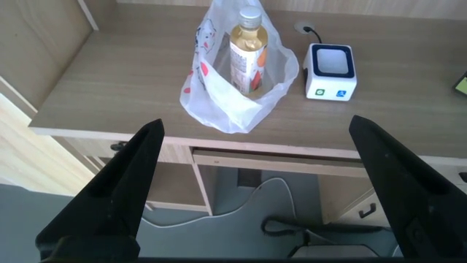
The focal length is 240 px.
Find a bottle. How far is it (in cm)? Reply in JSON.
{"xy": [249, 35], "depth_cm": 41.1}
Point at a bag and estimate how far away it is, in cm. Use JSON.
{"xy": [213, 101], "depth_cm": 46.4}
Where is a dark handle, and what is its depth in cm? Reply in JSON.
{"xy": [363, 215], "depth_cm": 79.5}
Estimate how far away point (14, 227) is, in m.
1.103
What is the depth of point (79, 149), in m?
0.577
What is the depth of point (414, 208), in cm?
8.1
